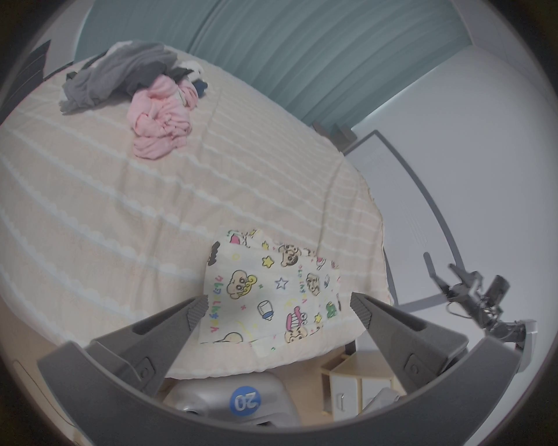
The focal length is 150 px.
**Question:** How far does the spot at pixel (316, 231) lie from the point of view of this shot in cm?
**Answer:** 47.9

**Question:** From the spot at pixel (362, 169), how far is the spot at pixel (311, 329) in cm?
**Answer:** 131.1

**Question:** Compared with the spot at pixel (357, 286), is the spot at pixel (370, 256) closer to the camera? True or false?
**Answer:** False.

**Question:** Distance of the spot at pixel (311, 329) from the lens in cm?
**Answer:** 27.6

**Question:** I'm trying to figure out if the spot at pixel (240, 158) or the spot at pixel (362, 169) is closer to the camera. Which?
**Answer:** spot at pixel (240, 158)

